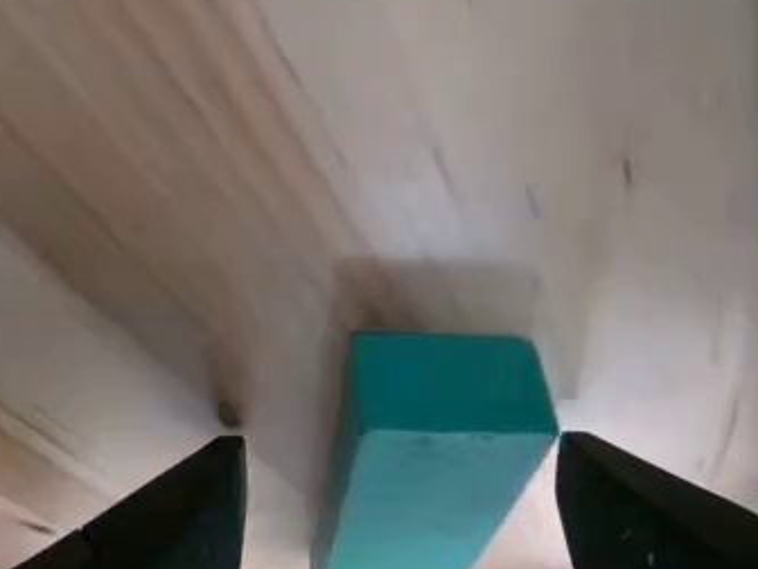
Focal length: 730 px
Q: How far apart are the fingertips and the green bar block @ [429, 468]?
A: 19 mm from the fingertips.
